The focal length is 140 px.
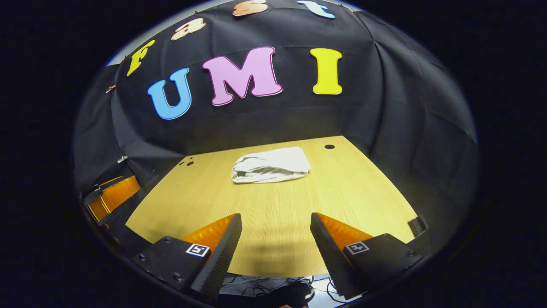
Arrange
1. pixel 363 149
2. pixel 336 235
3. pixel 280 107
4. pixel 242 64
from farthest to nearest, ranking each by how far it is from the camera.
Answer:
1. pixel 363 149
2. pixel 280 107
3. pixel 242 64
4. pixel 336 235

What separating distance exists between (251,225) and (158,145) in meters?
0.923

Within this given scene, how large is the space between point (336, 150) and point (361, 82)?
0.482 m

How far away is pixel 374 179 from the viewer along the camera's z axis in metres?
0.407

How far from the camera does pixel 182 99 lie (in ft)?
1.801

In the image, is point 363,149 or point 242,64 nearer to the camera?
point 242,64

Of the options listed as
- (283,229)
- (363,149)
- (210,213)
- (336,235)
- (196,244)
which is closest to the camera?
(196,244)

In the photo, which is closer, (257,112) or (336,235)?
(336,235)

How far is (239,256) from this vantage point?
245 mm

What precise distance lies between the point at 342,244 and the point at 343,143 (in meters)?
0.716

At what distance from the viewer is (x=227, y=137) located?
2.505ft

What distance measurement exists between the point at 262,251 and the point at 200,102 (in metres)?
0.762

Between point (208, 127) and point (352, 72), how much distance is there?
88.5 centimetres

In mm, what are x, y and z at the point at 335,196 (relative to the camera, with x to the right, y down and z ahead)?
(196, 141, 394)

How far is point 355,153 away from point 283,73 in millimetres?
559

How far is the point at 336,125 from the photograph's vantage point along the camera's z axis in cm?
74.8

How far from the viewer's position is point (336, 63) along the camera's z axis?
0.479m

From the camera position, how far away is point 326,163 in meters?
0.566

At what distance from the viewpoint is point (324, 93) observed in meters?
0.605

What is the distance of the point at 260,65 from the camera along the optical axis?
0.495 metres

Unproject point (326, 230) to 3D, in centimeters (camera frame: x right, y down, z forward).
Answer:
(4.8, 7.5, 10.2)

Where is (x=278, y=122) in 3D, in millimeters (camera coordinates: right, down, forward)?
(23, -213, 723)

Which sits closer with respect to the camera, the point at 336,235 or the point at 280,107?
the point at 336,235
